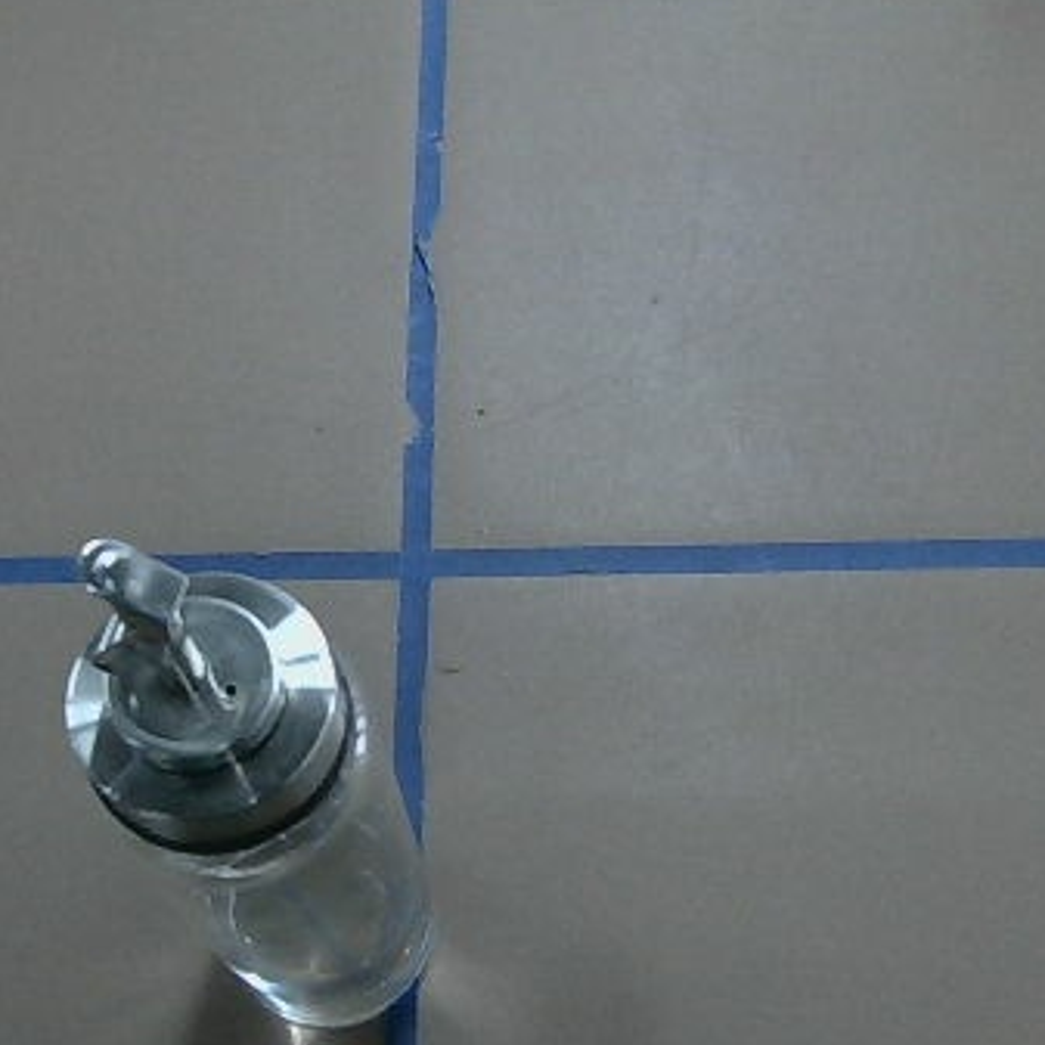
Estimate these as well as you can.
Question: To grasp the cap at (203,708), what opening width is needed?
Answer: 2.1 inches.

